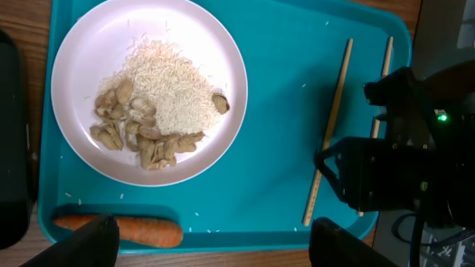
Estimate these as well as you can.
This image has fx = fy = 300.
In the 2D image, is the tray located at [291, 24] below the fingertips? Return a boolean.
false
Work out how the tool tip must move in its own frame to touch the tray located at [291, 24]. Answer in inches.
right: 3.4 in, up: 1.1 in, forward: 11.0 in
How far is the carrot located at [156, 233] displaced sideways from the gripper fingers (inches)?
left: 2.3 in
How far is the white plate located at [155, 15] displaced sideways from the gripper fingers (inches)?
left: 2.3 in
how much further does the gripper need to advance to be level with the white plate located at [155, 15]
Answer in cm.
23.0 cm
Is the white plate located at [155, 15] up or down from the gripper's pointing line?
up
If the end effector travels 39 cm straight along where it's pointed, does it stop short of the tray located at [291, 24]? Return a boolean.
false
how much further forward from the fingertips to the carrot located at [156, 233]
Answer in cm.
15.1 cm
